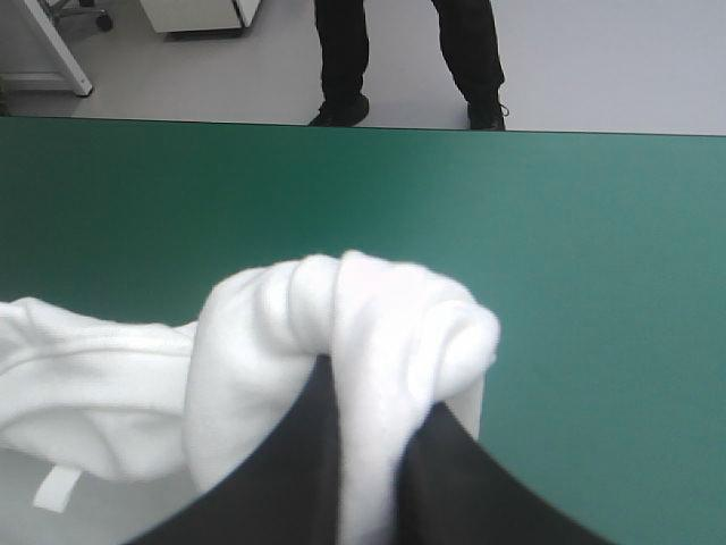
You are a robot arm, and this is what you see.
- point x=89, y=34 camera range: 7.8 ft.
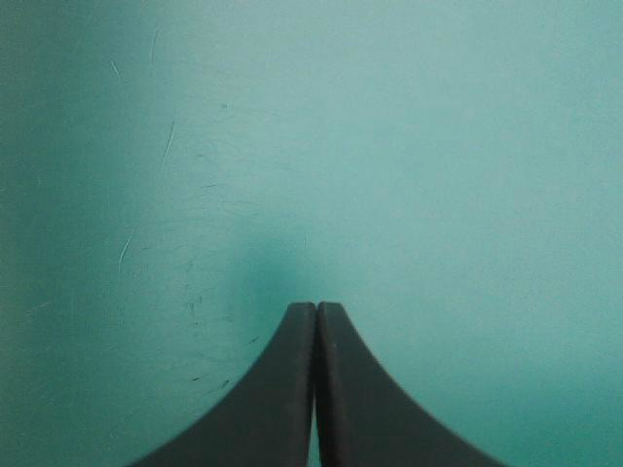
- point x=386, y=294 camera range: 1.1 ft.
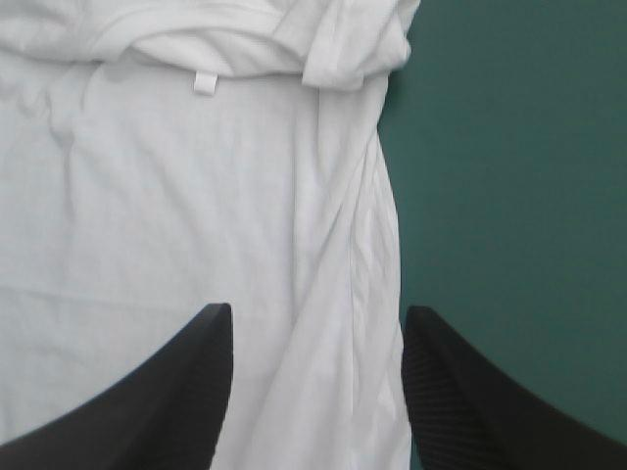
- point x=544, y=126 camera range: 1.1 ft.
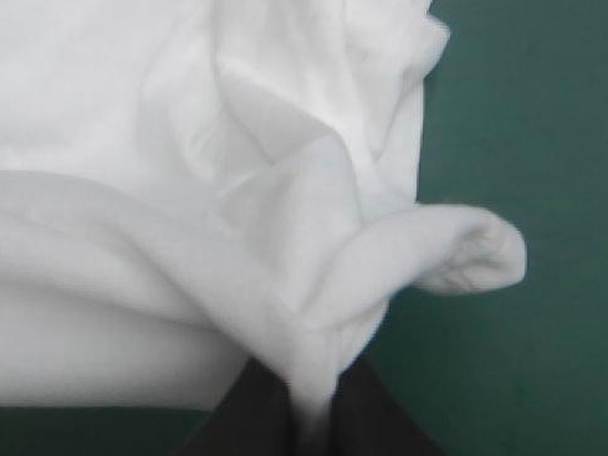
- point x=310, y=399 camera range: 0.3 ft.
